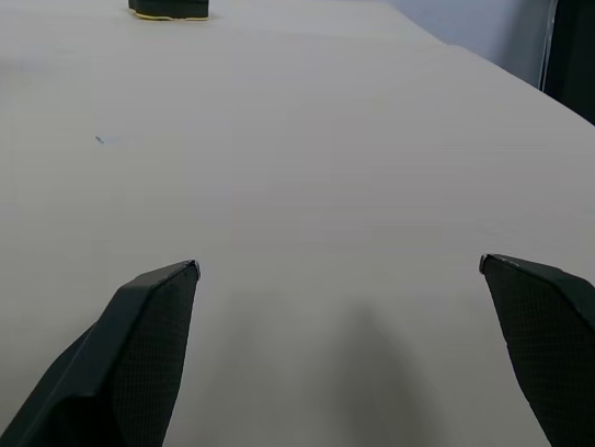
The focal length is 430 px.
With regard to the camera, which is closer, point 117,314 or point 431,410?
point 117,314

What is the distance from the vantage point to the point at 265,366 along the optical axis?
12.0 cm

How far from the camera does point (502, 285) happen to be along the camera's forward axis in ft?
0.305

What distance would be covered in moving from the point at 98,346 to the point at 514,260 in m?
0.081

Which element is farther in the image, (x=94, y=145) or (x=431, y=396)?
(x=94, y=145)

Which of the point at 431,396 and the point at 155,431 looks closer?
the point at 155,431

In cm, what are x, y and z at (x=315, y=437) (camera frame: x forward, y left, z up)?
(10.6, -0.4, -5.4)

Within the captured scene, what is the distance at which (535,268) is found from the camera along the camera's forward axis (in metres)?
0.083

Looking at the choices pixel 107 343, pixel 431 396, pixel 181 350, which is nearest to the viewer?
pixel 107 343

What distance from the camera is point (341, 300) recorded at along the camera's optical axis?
0.478ft

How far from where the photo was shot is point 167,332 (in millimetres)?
80

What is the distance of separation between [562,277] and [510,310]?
0.016m

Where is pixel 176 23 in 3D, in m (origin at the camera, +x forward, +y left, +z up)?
(0.442, 0.123, 0.203)

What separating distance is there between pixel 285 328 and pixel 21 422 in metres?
0.084

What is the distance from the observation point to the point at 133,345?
0.215 ft

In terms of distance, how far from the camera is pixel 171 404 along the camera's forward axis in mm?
81

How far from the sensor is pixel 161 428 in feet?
0.251

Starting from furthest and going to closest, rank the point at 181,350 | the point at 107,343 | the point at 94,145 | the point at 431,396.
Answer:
1. the point at 94,145
2. the point at 431,396
3. the point at 181,350
4. the point at 107,343

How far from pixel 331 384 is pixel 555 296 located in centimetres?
6.6

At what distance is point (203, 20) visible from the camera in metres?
0.463

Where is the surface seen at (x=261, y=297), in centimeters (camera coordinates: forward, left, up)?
(14.1, 1.2, -2.4)
